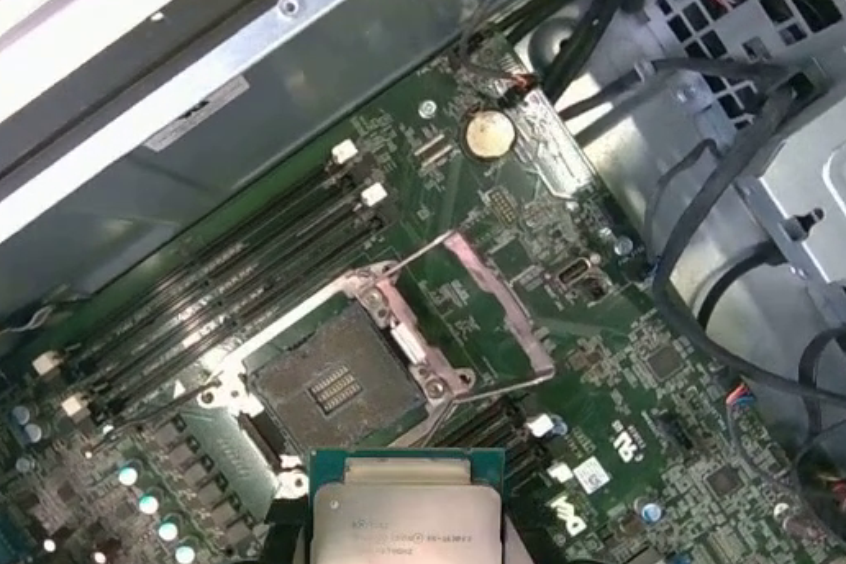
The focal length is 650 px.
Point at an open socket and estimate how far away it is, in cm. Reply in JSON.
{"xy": [338, 387], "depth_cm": 27.7}
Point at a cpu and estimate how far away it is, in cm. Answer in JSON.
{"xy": [405, 543], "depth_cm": 14.2}
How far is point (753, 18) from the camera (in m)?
0.234
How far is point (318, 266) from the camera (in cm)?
27.5
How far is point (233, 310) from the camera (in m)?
0.278
